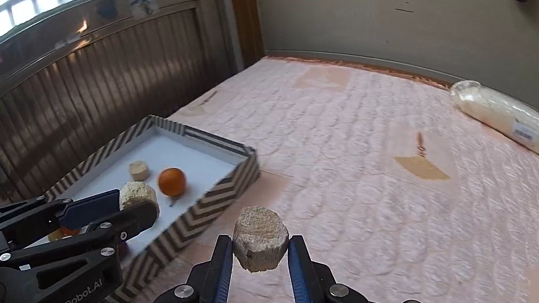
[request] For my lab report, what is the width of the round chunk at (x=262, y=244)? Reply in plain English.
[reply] 2.7 cm
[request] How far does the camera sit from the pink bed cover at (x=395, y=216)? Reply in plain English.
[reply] Roughly 21.2 cm from the viewpoint.
